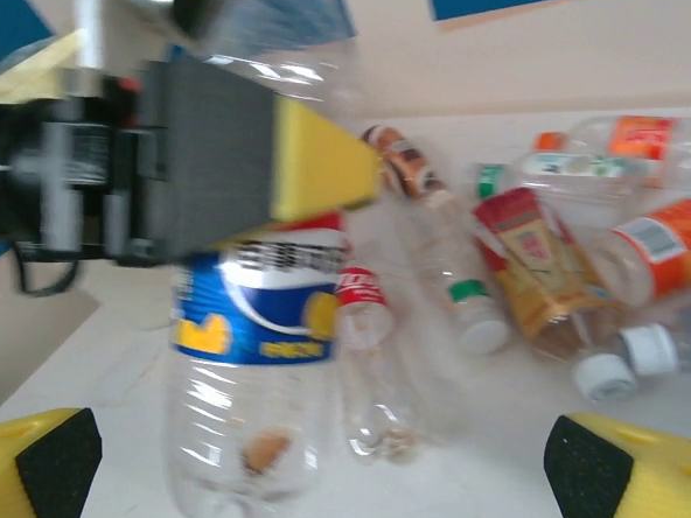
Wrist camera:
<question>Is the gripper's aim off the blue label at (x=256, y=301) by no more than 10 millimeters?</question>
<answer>Nope</answer>
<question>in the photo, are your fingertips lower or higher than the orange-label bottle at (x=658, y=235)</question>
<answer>Lower</answer>
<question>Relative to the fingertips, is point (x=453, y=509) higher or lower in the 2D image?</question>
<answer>Lower</answer>
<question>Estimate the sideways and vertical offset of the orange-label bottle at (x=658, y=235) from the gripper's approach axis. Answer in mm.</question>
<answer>229 millimeters right, 45 millimeters down</answer>
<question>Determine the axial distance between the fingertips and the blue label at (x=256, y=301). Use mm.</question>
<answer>65 millimeters</answer>
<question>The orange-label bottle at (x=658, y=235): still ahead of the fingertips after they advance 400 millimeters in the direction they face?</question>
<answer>Nope</answer>
